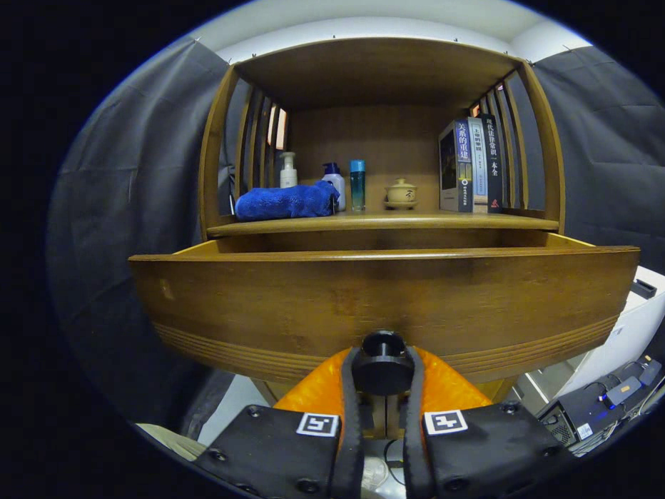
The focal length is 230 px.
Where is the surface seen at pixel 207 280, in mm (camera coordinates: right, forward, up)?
(-102, 167, -26)

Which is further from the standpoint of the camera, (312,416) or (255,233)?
(255,233)

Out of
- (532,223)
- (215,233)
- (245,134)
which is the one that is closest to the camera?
(532,223)

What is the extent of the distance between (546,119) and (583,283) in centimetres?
32.0

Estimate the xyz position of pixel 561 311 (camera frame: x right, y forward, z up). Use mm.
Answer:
(182, 114, -58)

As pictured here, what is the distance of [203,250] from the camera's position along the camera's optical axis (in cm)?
31.0

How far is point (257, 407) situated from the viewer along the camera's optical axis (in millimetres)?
67

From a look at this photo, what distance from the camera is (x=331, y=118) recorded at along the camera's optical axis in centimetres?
60.2

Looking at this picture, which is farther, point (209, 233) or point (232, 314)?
point (209, 233)

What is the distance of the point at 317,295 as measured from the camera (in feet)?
0.489

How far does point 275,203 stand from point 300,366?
0.296 meters

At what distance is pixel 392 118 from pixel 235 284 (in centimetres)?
66.7

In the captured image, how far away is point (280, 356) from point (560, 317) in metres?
0.238

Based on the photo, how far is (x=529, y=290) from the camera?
119mm

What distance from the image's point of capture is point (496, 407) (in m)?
0.048

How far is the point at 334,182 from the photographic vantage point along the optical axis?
0.566m

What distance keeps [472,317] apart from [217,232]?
35.8cm

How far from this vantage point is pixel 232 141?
1062mm

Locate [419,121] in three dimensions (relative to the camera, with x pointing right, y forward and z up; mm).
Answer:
(228, 557, 439)

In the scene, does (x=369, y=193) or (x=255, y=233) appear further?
(x=369, y=193)

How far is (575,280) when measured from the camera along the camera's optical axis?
0.107m

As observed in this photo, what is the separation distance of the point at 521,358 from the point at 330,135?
71.3cm

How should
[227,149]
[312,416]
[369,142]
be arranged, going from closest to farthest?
[312,416], [369,142], [227,149]
